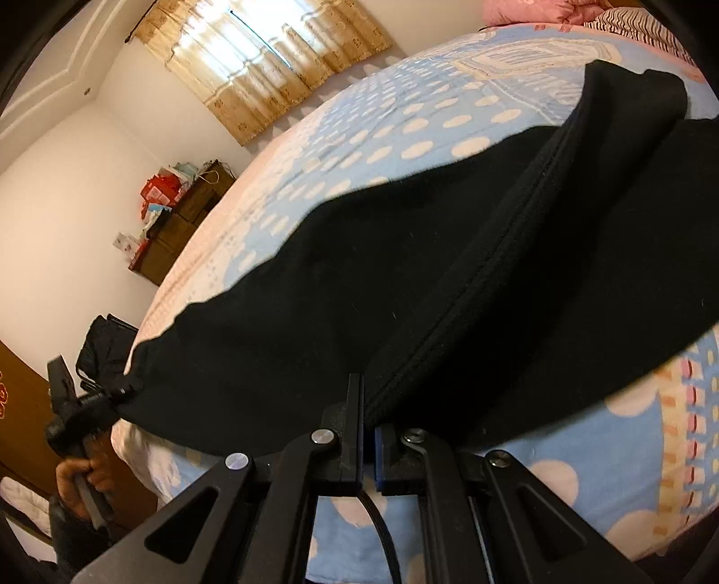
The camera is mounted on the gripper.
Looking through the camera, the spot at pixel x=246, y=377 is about 16.6cm away.
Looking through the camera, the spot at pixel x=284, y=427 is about 13.0cm away.
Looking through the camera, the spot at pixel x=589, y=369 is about 7.6cm away.
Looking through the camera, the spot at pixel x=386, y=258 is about 15.6cm away.
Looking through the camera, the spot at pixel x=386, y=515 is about 8.6cm away.
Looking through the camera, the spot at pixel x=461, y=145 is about 18.4cm away.
